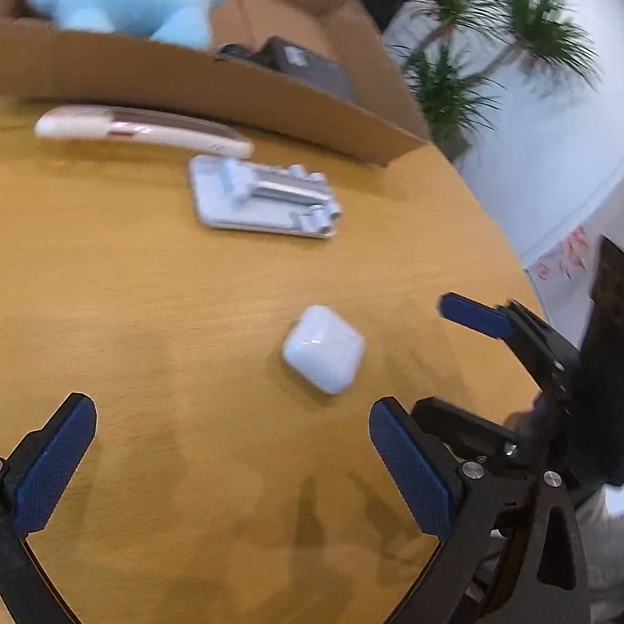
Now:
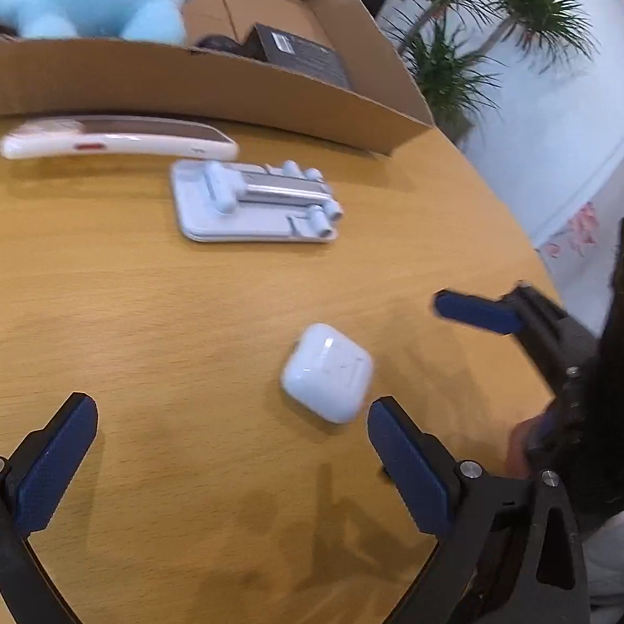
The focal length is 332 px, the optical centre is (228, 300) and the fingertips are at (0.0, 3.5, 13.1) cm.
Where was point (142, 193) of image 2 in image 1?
[163, 180]
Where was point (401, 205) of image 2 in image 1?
[395, 213]
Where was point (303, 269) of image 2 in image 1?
[304, 260]
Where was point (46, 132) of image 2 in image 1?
[80, 117]
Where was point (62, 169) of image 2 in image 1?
[90, 152]
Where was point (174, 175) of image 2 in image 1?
[193, 168]
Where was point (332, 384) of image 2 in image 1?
[328, 357]
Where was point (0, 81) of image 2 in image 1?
[37, 65]
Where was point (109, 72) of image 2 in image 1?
[140, 69]
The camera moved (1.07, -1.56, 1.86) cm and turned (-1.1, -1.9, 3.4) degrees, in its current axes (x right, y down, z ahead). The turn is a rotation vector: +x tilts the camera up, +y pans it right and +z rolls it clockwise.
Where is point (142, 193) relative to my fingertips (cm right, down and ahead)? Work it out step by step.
Match in image 1: (163, 180)
Lens distortion: small
Without the rotation = (163, 180) rotated by (1.1, 1.9, -3.4) degrees = (167, 177)
Shift in x = 167 − 142 = 25 px
Pixels from centre = 167 − 228 = -61 px
Depth = (focal length × move right − pixels from centre × move ahead) ÷ shift = (332 × 1.07 − (-61) × 1.86) ÷ 25 = (355.24 − (-113.46)) ÷ 25 = 468.7 ÷ 25 = 18.7 cm
Right of the camera ≈ -5.1 cm
Down from the camera ≈ -6.4 cm
Offset = (right, down, depth) − fingertips = (-5.1, -6.4, 18.7) − (0.0, 3.5, 13.1) = (-5.1, -9.9, 5.6) cm
Would closing now pinch that exact spot? no
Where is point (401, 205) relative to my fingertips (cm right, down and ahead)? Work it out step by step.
Match in image 1: (395, 213)
Lens distortion: noticeable, but triangulation still works here
Without the rotation = (395, 213) rotated by (1.1, 1.9, -3.4) degrees = (404, 194)
Shift in y = 194 − 205 = -11 px
Pixels from centre = 194 − 300 = -106 px
Depth = (focal length × move down − pixels from centre × move ahead) ÷ shift = (332 × (-1.56) − (-106) × 1.86) ÷ (-11) = (-517.92 − (-197.16)) ÷ (-11) = -320.76 ÷ (-11) = 29.2 cm
Right of the camera ≈ 17.4 cm
Down from the camera ≈ -9.5 cm
Offset = (right, down, depth) − fingertips = (17.4, -9.5, 29.2) − (0.0, 3.5, 13.1) = (17.4, -13.0, 16.1) cm
Would closing now pinch that exact spot? no
